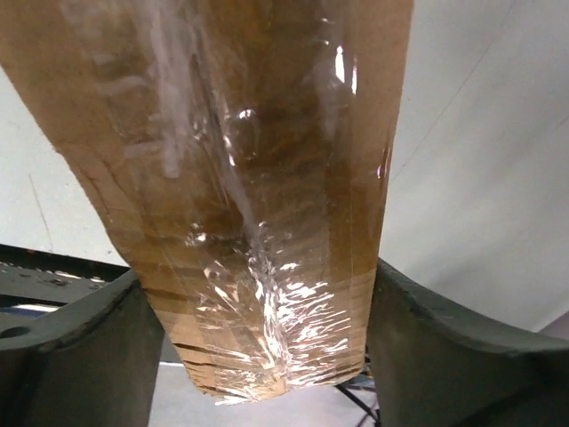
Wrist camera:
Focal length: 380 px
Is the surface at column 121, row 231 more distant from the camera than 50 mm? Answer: yes
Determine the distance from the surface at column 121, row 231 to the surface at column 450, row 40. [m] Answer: 0.256 m
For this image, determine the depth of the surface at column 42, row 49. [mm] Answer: 57 mm
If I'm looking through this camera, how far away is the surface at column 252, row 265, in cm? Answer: 9.2 cm
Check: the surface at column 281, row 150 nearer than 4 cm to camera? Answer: no
